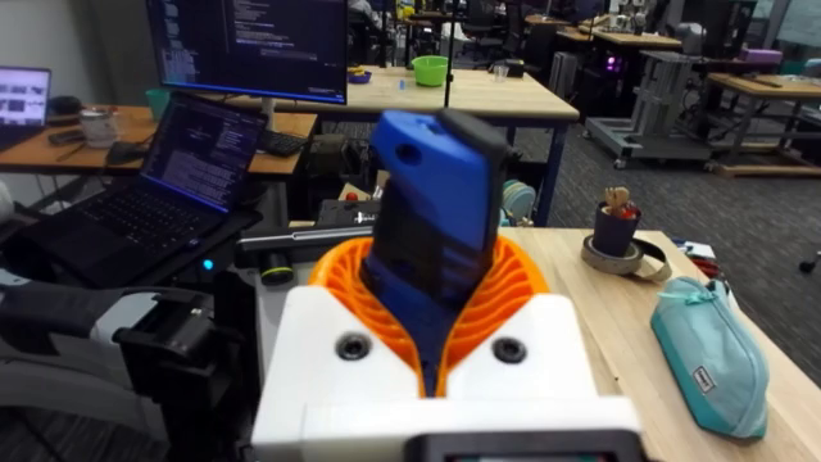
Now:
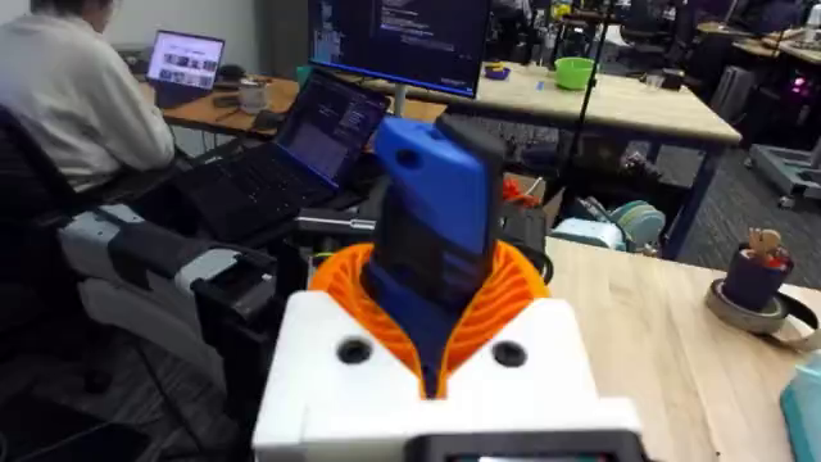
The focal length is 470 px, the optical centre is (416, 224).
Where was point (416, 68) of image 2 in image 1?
[281, 80]
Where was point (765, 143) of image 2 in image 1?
[595, 115]
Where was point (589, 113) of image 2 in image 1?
[451, 106]
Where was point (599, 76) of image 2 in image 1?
[454, 71]
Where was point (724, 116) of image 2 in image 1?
[561, 96]
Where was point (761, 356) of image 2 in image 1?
[630, 292]
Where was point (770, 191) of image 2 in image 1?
[606, 156]
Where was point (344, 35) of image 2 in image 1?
[196, 53]
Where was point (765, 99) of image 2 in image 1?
[589, 78]
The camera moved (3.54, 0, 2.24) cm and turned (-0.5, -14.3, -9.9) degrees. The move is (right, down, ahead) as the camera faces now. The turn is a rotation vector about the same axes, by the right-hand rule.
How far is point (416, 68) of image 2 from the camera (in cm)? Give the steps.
Match in image 1: (281, 80)
Lens distortion: small
Corrected for the turn = (281, 80) rotated by (0.5, 14.3, 9.9) degrees = (427, 70)
Shift in x = 427 − 416 = 11 px
Pixels from centre = 427 − 416 = 11 px
Depth = (focal length × move right − pixels from centre × move ahead) ÷ shift = (470 × 3.54 − 11 × 2.24) ÷ 11 = (1663.8 − 24.64) ÷ 11 = 1639.16 ÷ 11 = 149.0 cm
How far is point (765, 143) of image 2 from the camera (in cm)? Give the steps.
Match in image 1: (595, 115)
Lens distortion: small
Corrected for the turn = (595, 115) rotated by (0.5, 14.3, 9.9) degrees = (767, 143)
Shift in x = 767 − 765 = 2 px, too small to triangulate
Depth by eye ≈ 415.8 cm
